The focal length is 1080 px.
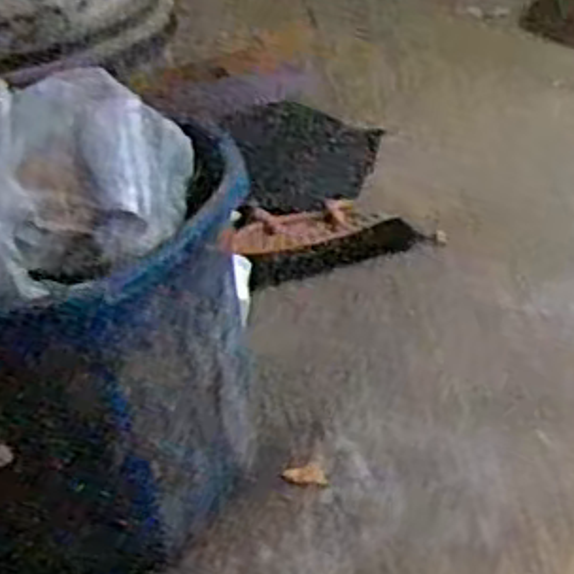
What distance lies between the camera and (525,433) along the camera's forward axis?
3.247 ft

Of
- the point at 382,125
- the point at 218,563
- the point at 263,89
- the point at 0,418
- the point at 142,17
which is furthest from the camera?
the point at 382,125

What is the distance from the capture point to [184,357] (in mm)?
873

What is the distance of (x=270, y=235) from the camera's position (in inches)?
51.58

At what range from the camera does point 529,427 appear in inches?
39.14

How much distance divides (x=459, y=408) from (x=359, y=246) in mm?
329

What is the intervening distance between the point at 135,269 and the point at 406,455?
1.131 feet

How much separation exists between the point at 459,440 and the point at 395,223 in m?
0.41

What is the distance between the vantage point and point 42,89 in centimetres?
82.8

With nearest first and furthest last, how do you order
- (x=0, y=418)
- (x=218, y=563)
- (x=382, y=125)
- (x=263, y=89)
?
(x=0, y=418)
(x=218, y=563)
(x=263, y=89)
(x=382, y=125)

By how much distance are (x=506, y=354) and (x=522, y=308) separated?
7.4cm

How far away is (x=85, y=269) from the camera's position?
2.585 ft

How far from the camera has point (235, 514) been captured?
0.98 metres

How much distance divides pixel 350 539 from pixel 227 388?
177 millimetres

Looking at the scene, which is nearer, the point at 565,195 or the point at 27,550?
the point at 27,550

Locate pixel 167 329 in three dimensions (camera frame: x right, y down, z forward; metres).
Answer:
(-0.093, 0.033, 0.854)

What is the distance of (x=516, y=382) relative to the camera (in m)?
1.04

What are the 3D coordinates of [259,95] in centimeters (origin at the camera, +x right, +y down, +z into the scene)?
(-3.3, -23.4, 132.2)

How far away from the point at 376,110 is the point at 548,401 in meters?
0.63

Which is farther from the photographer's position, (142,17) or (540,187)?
(540,187)

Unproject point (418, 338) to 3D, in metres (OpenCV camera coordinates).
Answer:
(0.140, 0.055, 1.136)

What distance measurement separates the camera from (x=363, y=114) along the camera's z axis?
58.91 inches

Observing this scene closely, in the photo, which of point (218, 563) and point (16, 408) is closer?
point (16, 408)
